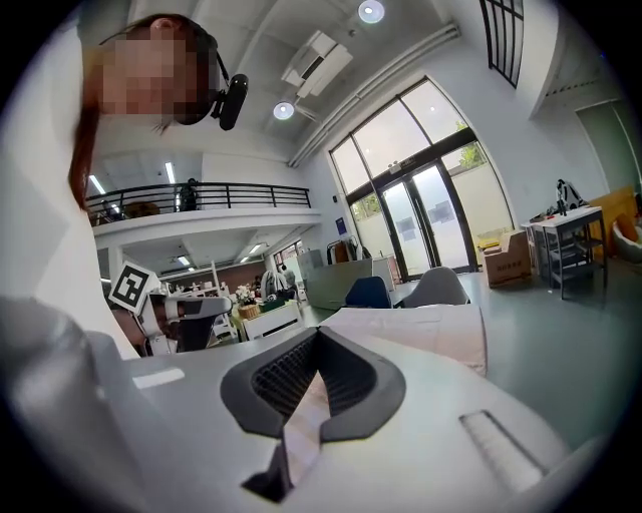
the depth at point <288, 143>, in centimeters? 497.7 cm
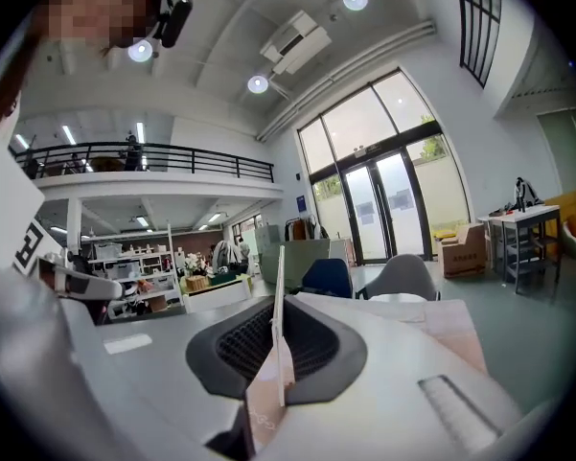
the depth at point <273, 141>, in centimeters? 478.8 cm
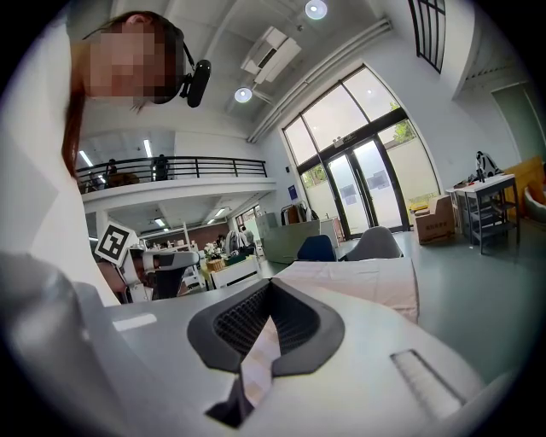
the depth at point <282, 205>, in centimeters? 478.1 cm
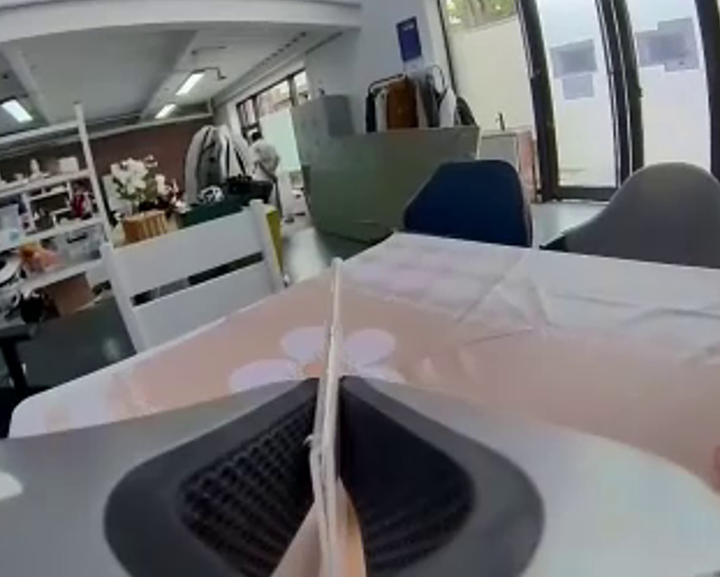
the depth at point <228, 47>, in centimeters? 398.2 cm
